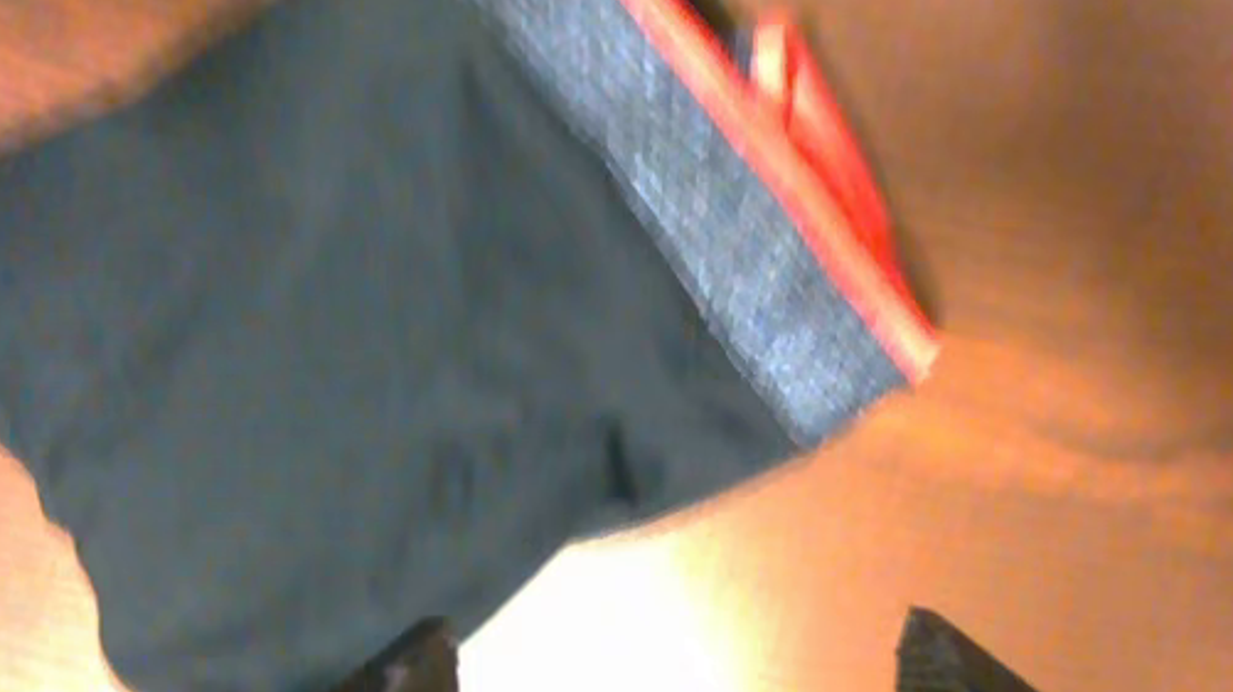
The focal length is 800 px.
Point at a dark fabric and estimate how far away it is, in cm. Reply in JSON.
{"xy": [331, 353], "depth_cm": 26.2}
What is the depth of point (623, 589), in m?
0.261
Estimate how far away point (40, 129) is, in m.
0.262
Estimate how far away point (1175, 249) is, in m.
0.255
